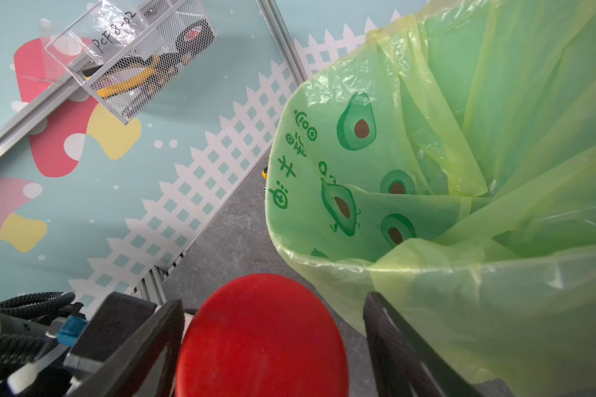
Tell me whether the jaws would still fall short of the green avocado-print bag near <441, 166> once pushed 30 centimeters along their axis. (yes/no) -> No.
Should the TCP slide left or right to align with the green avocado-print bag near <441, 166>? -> Right.
